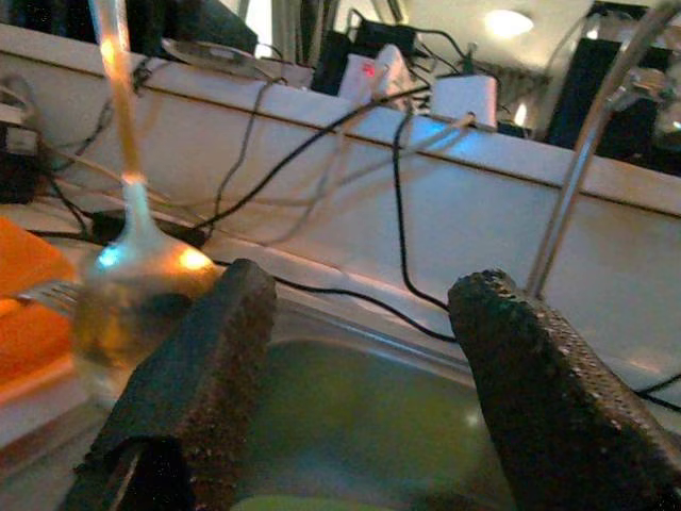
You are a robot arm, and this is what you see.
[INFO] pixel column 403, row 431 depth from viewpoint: 42.6 cm
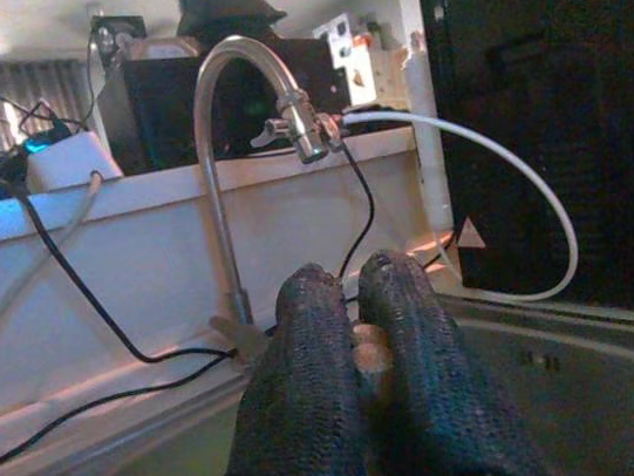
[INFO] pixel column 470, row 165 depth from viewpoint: 58.8 cm
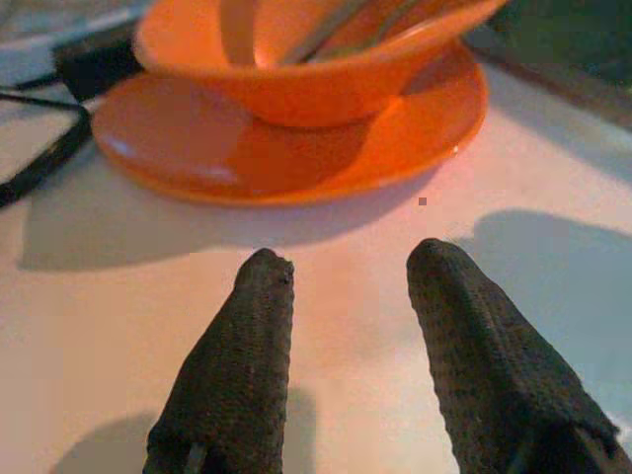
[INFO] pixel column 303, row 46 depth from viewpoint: 26.3 cm
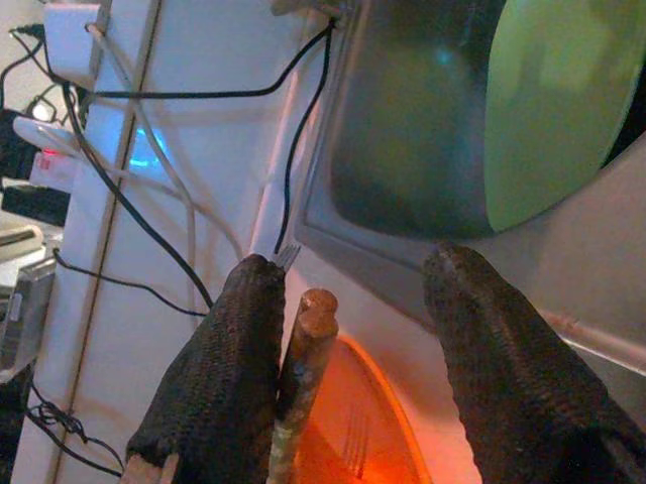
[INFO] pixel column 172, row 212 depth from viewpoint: 45.0 cm
